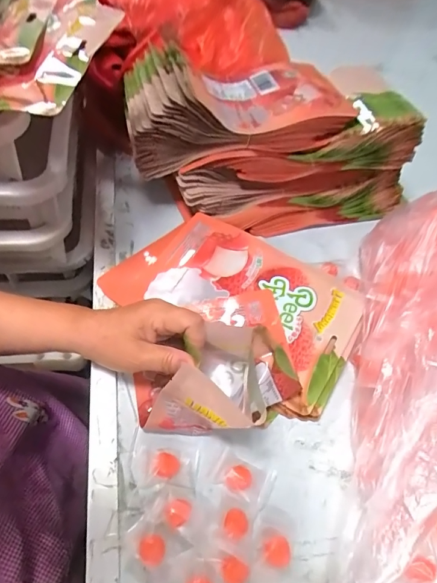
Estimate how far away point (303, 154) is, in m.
0.420
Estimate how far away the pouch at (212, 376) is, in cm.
32.3
